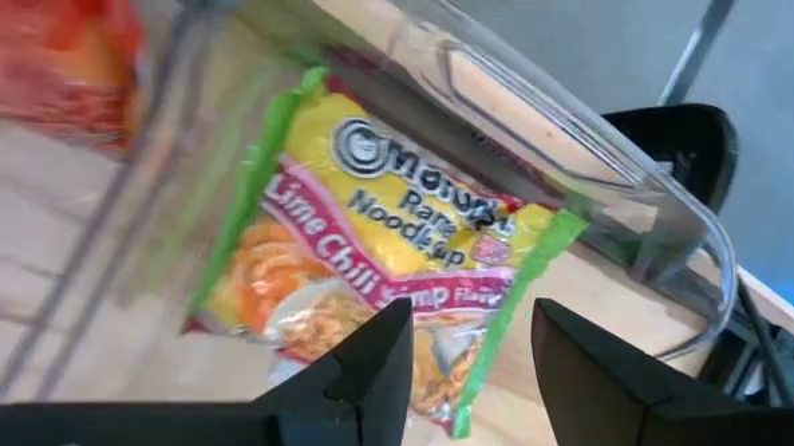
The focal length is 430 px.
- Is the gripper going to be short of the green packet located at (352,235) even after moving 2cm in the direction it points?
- Yes
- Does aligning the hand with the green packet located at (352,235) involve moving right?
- No
